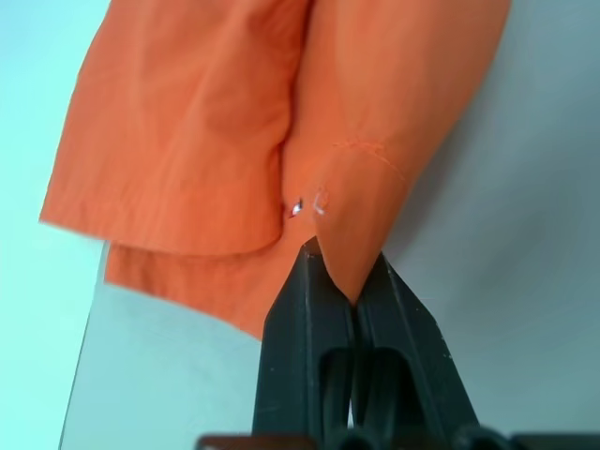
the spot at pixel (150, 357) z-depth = 9.1 inches.
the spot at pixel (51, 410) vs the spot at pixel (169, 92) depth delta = 2.9 inches.
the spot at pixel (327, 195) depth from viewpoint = 2.6 inches.
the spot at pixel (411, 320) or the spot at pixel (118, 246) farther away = The spot at pixel (118, 246).
